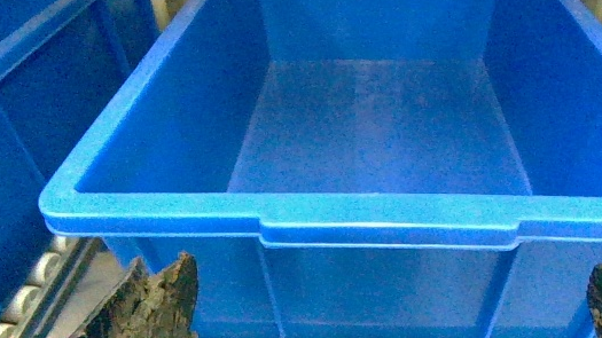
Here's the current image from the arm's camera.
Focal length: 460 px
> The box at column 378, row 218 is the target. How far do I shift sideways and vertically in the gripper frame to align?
right: 0.003 meters; down: 0.049 meters
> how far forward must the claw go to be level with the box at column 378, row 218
0.089 meters
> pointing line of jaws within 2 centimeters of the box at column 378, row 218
no
